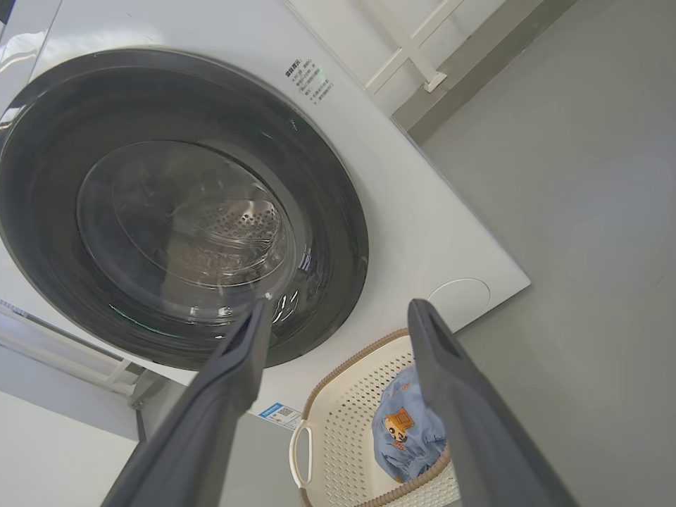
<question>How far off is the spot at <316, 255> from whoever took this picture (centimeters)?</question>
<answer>Approx. 46.1 centimeters</answer>
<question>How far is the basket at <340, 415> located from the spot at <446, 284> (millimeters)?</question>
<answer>Approx. 305 millimeters</answer>
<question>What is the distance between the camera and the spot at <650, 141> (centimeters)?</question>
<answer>Approx. 57.0 centimeters</answer>
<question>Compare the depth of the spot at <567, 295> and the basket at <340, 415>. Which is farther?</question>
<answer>The basket at <340, 415></answer>
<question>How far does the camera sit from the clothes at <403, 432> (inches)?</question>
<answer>Approx. 17.8 inches</answer>
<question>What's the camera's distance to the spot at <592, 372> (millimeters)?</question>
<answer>Approx. 446 millimeters</answer>
